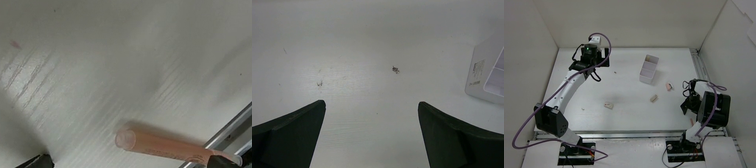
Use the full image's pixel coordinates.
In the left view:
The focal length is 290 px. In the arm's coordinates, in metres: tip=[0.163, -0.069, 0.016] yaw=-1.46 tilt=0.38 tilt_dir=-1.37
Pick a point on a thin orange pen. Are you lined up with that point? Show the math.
Thin orange pen: at (167, 145)
Spot straight below the gripper: (121, 146)
Gap right in the picture ≈ 0.029 m
Gap up in the picture ≈ -0.014 m
Picture right, in the arm's axes = (cos(yaw), sin(yaw)) = (cos(-1.46), sin(-1.46)) = (0.111, -0.994)
Picture up, in the arm's axes = (-sin(yaw), cos(yaw)) = (0.994, 0.111)
Move = gap right * picture right + gap up * picture up = 0.029 * (0.111, -0.994) + (-0.014) * (0.994, 0.111) = (-0.011, -0.030) m
New position = tip + move = (0.163, -0.069) + (-0.011, -0.030) = (0.152, -0.099) m
Distance to move = sqrt((-0.011)^2 + (-0.030)^2) = 0.032 m
Lined up (within 0.02 m)? 0.032 >= 0.02, so no
